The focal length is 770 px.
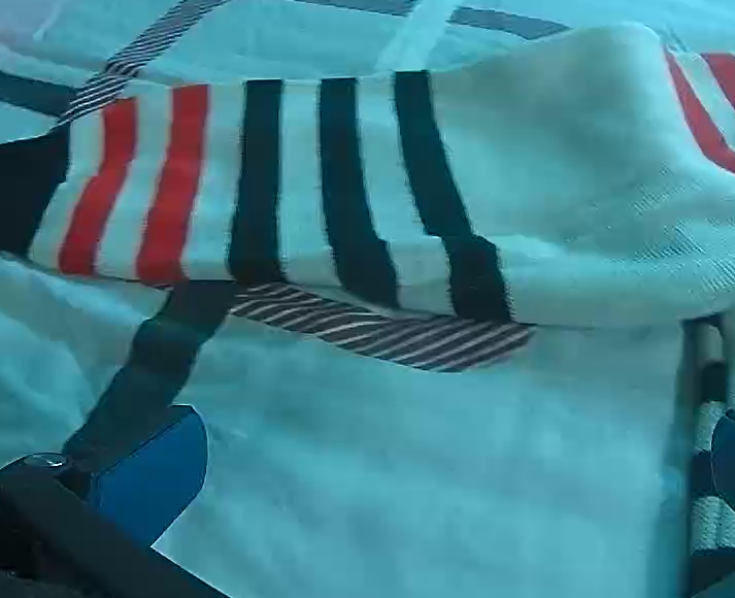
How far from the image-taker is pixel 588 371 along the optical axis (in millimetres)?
252

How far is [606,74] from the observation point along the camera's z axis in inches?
12.94

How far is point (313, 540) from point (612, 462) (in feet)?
0.308

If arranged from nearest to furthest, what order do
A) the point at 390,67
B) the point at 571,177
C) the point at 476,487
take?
the point at 476,487
the point at 571,177
the point at 390,67

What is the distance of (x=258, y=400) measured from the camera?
0.248m

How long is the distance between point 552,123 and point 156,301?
18.6 cm

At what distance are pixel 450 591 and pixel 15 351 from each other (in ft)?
0.573

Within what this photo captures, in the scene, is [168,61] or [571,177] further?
[168,61]

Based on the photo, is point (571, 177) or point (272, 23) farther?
point (272, 23)

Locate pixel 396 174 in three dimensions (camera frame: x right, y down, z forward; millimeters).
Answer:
(12, -51, 320)

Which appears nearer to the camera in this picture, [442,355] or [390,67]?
[442,355]

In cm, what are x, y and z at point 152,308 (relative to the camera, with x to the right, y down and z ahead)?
(-7.8, 0.4, 27.3)

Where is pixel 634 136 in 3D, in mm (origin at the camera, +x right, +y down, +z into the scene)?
(113, -69, 312)

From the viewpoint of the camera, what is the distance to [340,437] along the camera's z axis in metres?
0.241

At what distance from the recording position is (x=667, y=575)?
0.198m

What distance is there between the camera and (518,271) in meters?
0.266

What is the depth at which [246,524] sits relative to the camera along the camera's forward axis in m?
0.223

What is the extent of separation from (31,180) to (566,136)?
9.41 inches

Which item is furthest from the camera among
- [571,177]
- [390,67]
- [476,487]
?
[390,67]

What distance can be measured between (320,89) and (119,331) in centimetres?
15.9

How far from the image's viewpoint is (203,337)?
0.263 metres

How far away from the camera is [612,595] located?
0.651ft
